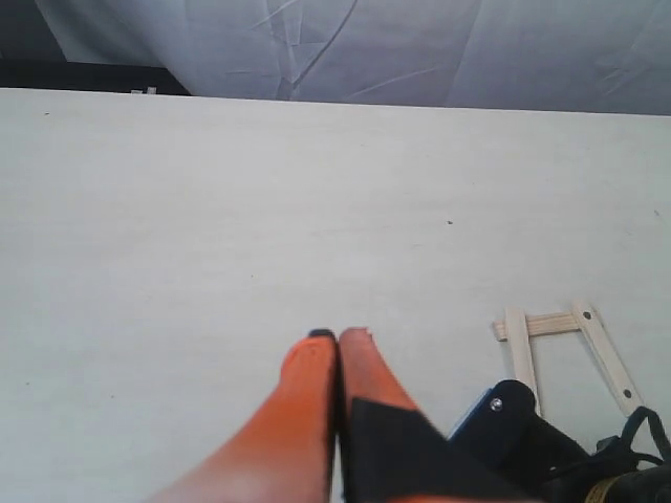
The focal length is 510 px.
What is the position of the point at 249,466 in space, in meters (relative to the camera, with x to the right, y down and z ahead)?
(-0.011, 0.030, 0.066)

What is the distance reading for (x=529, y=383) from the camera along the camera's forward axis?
1.489 feet

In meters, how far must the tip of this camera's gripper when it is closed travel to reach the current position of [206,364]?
0.34

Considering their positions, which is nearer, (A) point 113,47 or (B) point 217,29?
(B) point 217,29

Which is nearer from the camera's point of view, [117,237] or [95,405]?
[95,405]

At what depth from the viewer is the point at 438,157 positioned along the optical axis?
2.079 feet

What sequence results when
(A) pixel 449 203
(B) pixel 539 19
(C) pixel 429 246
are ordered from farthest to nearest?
(B) pixel 539 19 → (A) pixel 449 203 → (C) pixel 429 246

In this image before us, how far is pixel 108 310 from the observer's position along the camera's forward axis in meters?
0.45

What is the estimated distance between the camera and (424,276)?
0.52m

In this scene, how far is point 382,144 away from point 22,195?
15.45 inches

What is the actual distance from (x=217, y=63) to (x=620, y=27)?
1.942 feet

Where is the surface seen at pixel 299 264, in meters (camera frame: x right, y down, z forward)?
(-0.034, 0.036, 0.508)

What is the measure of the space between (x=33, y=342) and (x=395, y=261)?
0.33m

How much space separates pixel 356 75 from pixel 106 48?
44.0cm

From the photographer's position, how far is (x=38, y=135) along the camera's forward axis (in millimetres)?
565

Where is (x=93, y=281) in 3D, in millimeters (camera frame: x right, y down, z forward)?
(-215, 47, 466)

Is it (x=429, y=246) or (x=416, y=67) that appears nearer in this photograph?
(x=429, y=246)

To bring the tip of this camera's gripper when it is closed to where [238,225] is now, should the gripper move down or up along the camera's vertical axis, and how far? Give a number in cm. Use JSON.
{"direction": "up", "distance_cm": 3.5}

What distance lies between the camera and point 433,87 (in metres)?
0.83

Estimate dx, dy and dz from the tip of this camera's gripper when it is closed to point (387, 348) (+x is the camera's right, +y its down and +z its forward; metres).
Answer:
(0.046, 0.076, 0.346)

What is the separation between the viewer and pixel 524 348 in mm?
473

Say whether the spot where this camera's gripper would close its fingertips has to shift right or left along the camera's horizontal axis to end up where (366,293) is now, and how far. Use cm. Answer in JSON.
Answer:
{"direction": "right", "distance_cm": 3.0}

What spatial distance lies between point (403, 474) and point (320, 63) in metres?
0.77

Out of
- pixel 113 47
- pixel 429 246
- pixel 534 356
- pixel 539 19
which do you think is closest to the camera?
pixel 534 356

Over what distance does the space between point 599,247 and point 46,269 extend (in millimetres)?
562

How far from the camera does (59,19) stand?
855mm

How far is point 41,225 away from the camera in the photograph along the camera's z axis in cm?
49.5
